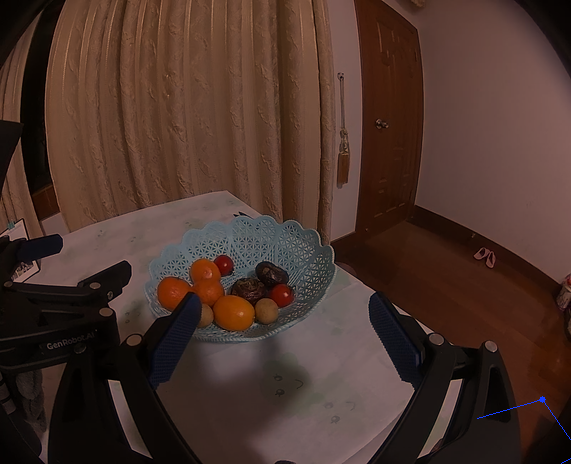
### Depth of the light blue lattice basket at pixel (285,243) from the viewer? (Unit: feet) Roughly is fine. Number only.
1

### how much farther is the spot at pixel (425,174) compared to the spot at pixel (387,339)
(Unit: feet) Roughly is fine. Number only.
6

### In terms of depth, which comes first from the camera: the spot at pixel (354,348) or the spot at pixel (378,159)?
spot at pixel (354,348)

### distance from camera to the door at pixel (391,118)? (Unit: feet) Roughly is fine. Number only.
5

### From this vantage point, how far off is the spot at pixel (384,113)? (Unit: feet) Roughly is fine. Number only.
4

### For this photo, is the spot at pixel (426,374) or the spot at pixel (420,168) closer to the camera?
spot at pixel (426,374)

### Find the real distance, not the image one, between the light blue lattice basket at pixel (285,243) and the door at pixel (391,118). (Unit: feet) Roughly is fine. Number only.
5

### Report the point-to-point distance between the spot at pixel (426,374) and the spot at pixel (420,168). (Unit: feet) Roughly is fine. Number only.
8

